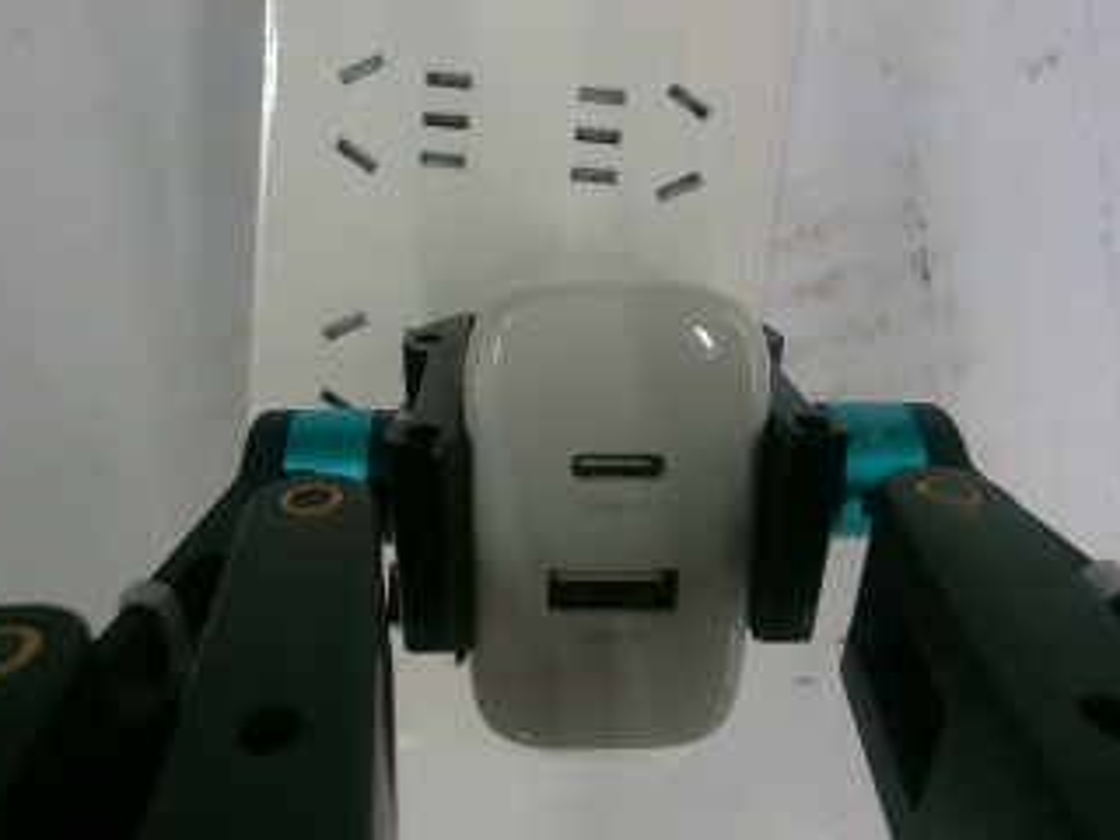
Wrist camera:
Operator: With respect to the picture, does the white UGREEN charger head down or up to reach the power strip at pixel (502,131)? Return JSON.
Robot: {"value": "up"}
Operator: Does the white UGREEN charger lie closer to the camera than the power strip, or farther from it? Return JSON.
Robot: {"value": "closer"}
Operator: is the white UGREEN charger too wide for a gripper opening of 18 millimeters? Return JSON.
Robot: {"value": true}
